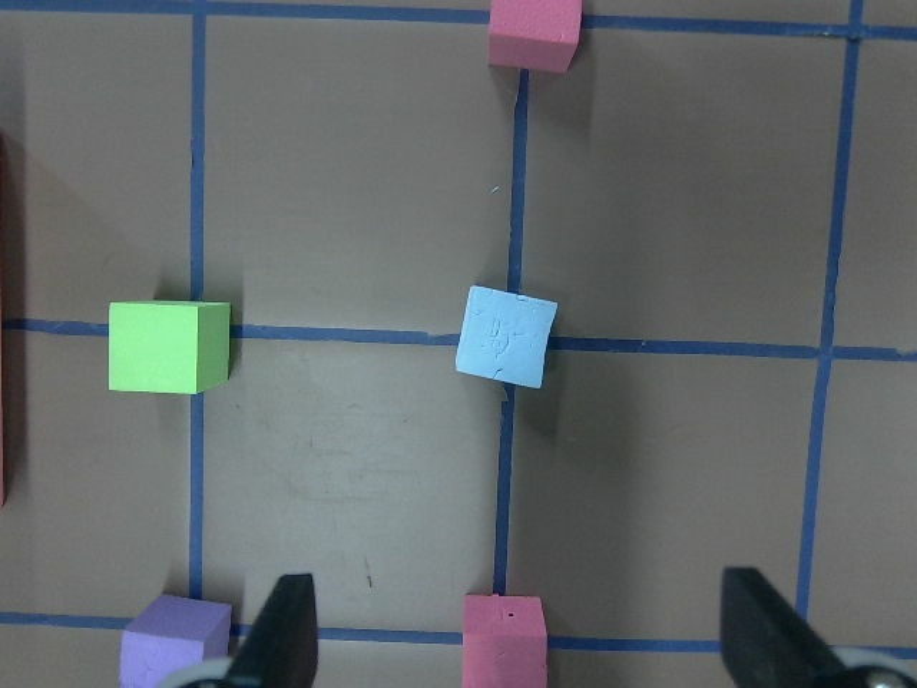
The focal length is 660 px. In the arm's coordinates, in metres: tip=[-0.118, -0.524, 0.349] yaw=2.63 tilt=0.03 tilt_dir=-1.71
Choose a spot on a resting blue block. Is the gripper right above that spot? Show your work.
Resting blue block: at (507, 326)
Going straight down, the gripper lands at: (484, 385)
Gap right in the picture ≈ 0.016 m
Gap up in the picture ≈ 0.048 m
Picture right, in the arm's axes = (cos(yaw), sin(yaw)) = (cos(2.63), sin(2.63)) = (-0.872, 0.490)
Picture up, in the arm's axes = (-sin(yaw), cos(yaw)) = (-0.490, -0.872)
Move = gap right × picture right + gap up × picture up = 0.016 × (-0.872, 0.490) + 0.048 × (-0.490, -0.872) = (-0.037, -0.034) m
Goal = tip + move = (-0.118, -0.524) + (-0.037, -0.034) = (-0.155, -0.558) m
Distance to move = √((-0.037)² + (-0.034)²) = 0.050 m
Lined up (within 0.02 m)? 0.050 ≥ 0.02, so no
